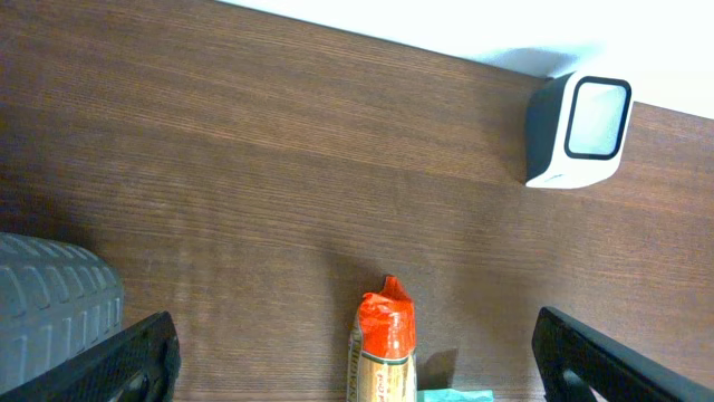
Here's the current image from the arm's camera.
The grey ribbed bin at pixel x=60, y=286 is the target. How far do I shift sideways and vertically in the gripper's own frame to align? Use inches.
7.5 to the left / 3.1 down
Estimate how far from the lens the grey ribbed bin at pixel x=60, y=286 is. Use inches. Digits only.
9.1
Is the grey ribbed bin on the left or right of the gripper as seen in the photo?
left
